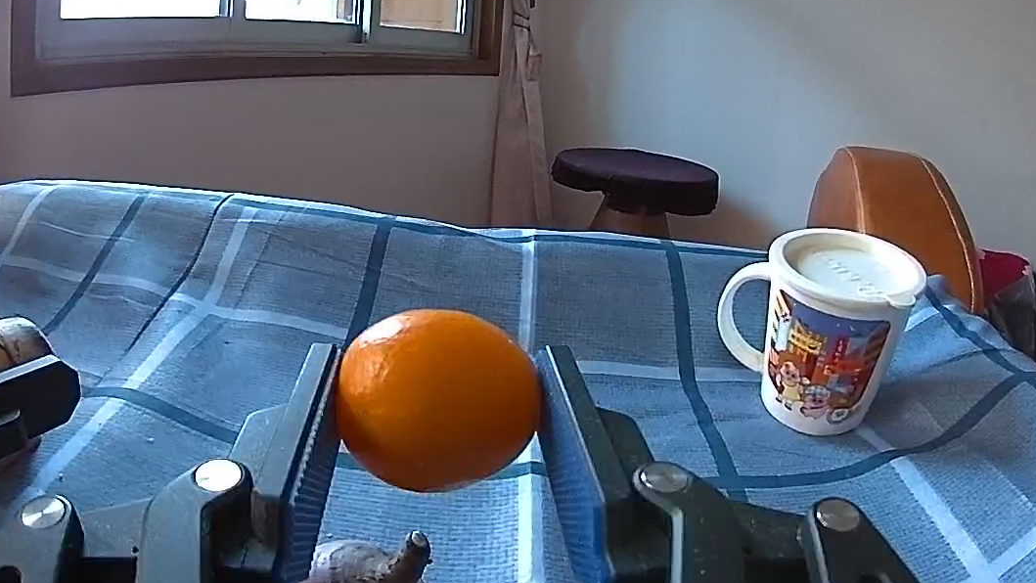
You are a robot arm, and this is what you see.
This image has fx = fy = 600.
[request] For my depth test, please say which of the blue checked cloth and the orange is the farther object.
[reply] The blue checked cloth.
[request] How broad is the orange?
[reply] 3.7 centimeters.
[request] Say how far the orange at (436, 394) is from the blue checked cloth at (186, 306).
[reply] 31.3 centimeters.
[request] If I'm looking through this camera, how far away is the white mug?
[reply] 25.0 centimeters.
